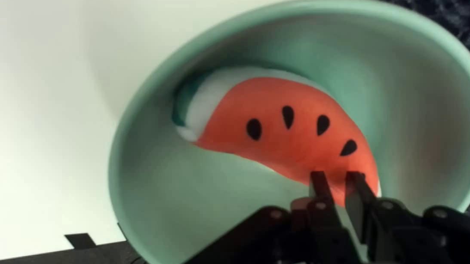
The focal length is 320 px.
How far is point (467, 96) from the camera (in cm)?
12.7
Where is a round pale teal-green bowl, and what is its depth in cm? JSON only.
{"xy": [400, 74], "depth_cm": 15.4}
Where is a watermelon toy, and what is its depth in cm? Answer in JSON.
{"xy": [255, 112], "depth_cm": 13.8}
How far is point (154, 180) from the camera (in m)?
0.153
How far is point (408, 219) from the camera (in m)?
0.118
